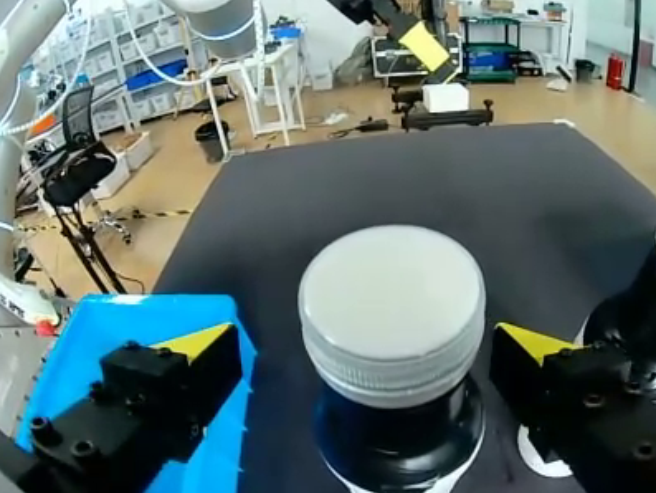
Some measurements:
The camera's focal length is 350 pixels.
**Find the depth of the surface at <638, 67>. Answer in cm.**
About 232.2 cm from the camera.

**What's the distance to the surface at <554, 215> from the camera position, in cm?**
I'd estimate 36.0 cm.

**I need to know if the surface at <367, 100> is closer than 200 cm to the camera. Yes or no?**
no

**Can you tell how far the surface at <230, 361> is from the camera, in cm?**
Looks like 10.8 cm.

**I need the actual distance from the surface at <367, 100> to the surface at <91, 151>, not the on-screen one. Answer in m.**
I get 2.474 m.

